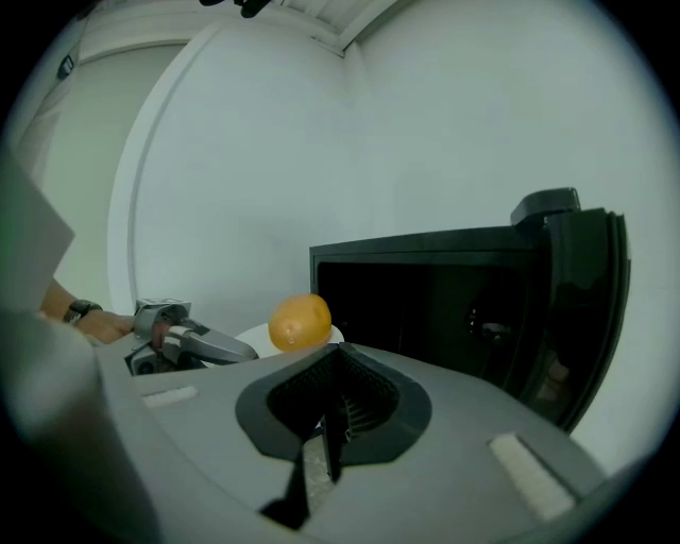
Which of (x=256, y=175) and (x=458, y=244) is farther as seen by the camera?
(x=256, y=175)

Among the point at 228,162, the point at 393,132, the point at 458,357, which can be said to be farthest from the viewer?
the point at 393,132

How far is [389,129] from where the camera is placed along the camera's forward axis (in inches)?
21.70

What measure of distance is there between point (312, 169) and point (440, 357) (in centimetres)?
79.4

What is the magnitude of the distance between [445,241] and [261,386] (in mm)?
165

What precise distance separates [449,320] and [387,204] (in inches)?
19.24

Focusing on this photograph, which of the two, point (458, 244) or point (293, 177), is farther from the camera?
point (293, 177)

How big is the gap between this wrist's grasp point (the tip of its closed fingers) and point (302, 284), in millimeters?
514

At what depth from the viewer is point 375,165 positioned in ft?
2.09

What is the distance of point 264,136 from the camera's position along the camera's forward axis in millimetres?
461

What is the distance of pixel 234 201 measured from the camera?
437mm

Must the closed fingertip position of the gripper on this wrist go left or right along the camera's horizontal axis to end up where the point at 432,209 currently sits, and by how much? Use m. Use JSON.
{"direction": "right", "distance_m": 0.314}

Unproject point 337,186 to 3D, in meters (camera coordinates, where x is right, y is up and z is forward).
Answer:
(-0.020, 0.366, 0.666)

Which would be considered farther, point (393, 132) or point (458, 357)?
point (393, 132)

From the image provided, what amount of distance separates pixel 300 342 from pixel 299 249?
0.48 m

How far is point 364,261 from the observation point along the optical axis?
0.21 metres

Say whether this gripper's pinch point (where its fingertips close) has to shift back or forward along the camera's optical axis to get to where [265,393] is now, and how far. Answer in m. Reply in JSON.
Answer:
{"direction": "back", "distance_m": 0.056}

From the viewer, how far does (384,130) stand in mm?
570

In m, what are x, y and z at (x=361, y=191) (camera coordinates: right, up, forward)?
(0.094, 0.363, 0.710)

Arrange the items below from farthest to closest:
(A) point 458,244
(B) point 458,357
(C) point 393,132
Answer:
(C) point 393,132 → (B) point 458,357 → (A) point 458,244

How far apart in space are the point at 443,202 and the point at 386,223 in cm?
24.3

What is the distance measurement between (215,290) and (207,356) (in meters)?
0.39

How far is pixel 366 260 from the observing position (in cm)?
20.8

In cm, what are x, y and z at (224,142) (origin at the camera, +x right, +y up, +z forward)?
(-39.6, 42.6, 38.6)

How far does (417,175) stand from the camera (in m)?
0.50

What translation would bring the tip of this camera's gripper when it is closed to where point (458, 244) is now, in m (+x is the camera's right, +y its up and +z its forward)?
(0.108, 0.074, 0.014)

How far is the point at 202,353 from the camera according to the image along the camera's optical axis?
121mm
